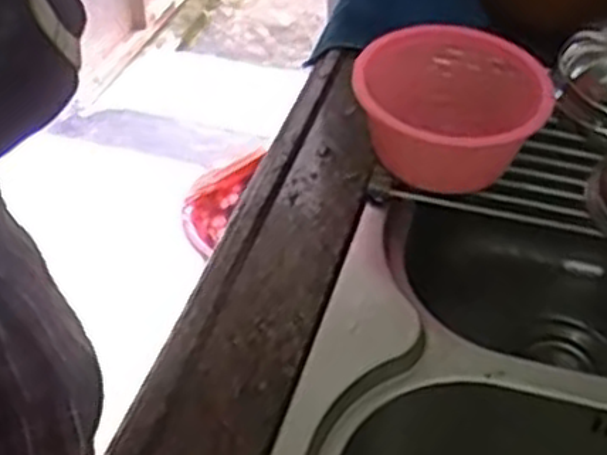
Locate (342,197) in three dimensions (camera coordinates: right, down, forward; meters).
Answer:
(0.031, -0.023, 0.731)

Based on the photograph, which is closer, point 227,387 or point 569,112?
point 227,387

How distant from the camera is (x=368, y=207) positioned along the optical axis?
72.2 cm

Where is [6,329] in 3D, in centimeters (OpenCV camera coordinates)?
(-10.2, 3.5, 33.4)

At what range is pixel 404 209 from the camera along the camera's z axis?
28.97 inches

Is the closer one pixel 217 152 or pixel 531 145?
pixel 531 145

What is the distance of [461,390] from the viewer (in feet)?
2.176

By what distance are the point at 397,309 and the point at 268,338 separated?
92mm

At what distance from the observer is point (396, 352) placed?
0.630 m

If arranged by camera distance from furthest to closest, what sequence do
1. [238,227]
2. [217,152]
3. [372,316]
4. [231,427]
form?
[217,152] > [238,227] > [372,316] > [231,427]

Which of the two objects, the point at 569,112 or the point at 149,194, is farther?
the point at 149,194

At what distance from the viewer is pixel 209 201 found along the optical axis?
1.395 metres

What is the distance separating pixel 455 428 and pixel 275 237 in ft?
0.639

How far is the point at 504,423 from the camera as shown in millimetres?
668

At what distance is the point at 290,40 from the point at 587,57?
1645 mm

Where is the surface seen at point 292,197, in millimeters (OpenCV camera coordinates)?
(-8, -23, 722)

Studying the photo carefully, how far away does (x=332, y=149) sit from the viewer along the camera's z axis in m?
0.768

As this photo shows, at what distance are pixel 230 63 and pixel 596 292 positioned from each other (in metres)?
1.486

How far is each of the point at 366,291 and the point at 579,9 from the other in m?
0.342

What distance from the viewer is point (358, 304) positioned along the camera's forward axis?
66.4 centimetres

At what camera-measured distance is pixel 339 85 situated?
2.670ft

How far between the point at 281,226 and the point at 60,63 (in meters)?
0.418

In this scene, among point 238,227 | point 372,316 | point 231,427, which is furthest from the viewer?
point 238,227
